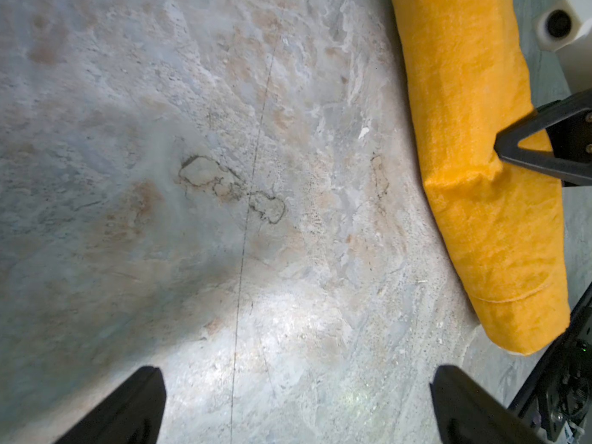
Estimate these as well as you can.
Q: Tell me how far into the scene pixel [245, 365] sits, measured from the camera.
A: 14.3 cm
Q: Estimate the distance between the camera and pixel [507, 238].
A: 20.8 cm
Q: Which is at a greater distance from the camera, pixel [417, 345] or pixel [99, 274]?
A: pixel [417, 345]
